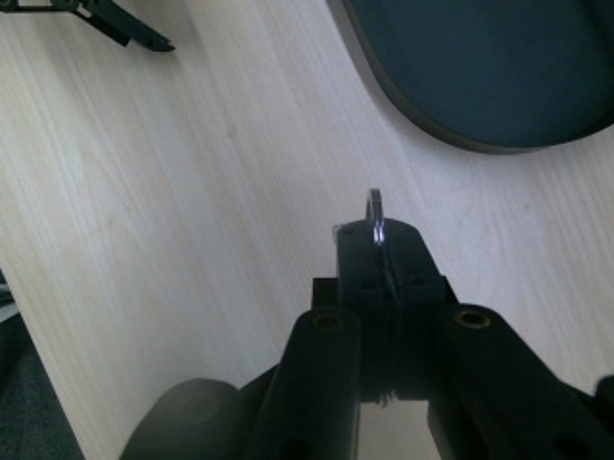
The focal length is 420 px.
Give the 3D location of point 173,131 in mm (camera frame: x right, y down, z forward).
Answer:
(-72, -54, 232)

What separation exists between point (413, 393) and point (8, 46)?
277 millimetres

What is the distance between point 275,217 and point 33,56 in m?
0.16

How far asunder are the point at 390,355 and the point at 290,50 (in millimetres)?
186

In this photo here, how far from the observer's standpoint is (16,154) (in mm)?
241

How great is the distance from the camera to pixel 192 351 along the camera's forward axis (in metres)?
0.23

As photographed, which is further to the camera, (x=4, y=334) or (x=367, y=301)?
(x=4, y=334)

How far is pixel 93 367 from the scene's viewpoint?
9.48 inches

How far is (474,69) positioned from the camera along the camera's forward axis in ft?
0.69

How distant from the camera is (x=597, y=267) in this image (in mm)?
209

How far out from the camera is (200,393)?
6.1 centimetres

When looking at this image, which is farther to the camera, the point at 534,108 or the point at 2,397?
the point at 2,397

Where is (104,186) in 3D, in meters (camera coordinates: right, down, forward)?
(-0.110, -0.024, 0.236)

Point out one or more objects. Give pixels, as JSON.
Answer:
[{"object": "small metal ring", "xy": [373, 213]}]

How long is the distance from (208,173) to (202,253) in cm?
4.4

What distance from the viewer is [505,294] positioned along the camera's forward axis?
214 millimetres

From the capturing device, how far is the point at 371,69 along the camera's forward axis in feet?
0.71

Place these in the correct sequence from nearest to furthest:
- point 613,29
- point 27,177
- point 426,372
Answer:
point 426,372, point 613,29, point 27,177
